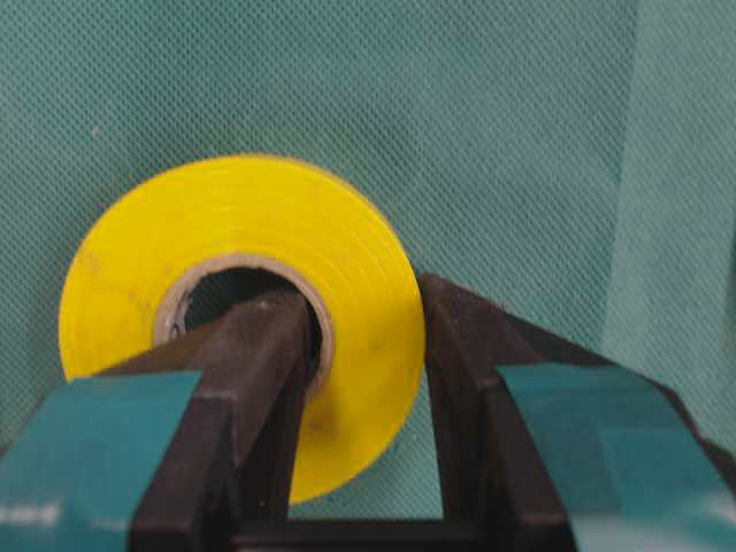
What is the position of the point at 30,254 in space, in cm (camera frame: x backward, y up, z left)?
(-15.6, 0.3, 7.0)

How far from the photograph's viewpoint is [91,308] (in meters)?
0.124

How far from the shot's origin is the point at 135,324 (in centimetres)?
12.7

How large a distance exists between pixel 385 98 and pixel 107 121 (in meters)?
0.057

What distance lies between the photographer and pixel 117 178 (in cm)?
15.2

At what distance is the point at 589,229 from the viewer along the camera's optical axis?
15.8 cm

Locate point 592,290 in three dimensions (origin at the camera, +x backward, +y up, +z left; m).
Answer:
(-0.162, -0.004, -0.052)

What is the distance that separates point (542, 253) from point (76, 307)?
0.095 metres

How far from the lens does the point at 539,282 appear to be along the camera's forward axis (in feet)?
0.528

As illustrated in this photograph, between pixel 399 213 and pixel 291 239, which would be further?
pixel 399 213

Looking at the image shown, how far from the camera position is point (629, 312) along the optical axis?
163 mm

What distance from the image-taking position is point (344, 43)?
14.7 centimetres

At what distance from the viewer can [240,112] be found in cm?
15.0

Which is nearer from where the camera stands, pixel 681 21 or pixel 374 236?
pixel 374 236

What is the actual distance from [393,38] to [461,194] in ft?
0.115

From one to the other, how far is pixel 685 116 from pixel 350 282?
0.273 feet

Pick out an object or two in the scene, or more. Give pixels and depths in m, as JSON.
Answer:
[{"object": "yellow tape roll", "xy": [230, 219], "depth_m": 0.121}]
